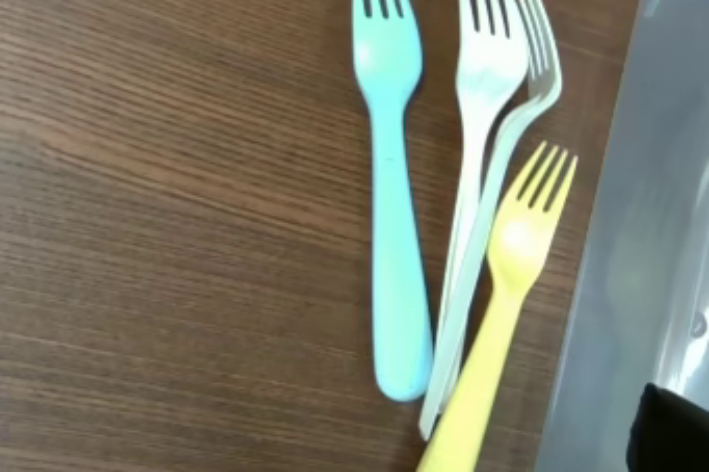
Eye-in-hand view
<question>From fingertips to the yellow fork seen at (x=489, y=369), what's the distance?</question>
<answer>16.8 cm</answer>
<question>On which side, left or right, of the fingers is the blue fork seen at (x=387, y=202)?</question>
<answer>right</answer>
<question>Ignoring left-right and up-down, how far ahead of the fingers along the approach axis is the blue fork seen at (x=387, y=202)?</question>
<answer>14.6 cm</answer>
